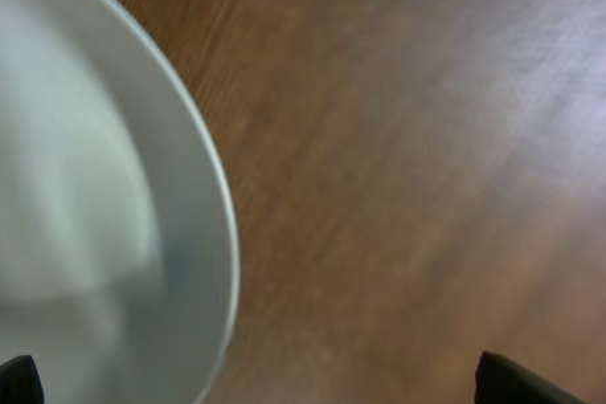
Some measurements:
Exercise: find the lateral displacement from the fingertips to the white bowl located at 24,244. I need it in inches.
Left 3.9 inches.

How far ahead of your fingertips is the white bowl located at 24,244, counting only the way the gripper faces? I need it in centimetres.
9.4 centimetres.

